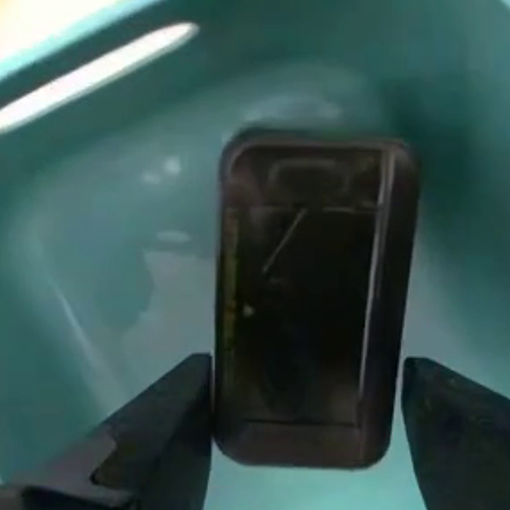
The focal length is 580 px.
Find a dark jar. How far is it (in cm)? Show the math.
Position in the image: (308, 296)
Edges: (306, 468), (321, 140)
Apparent size = sqrt((321 - 306)^2 + (468 - 140)^2) = 328 px
Real size: about 5.6 cm
Distance from the camera = focal length * real size / apparent size = 580 * 5.6 / 328 = 9.9 cm
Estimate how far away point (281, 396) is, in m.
0.10
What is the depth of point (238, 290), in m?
0.10
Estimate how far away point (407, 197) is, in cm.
9.1
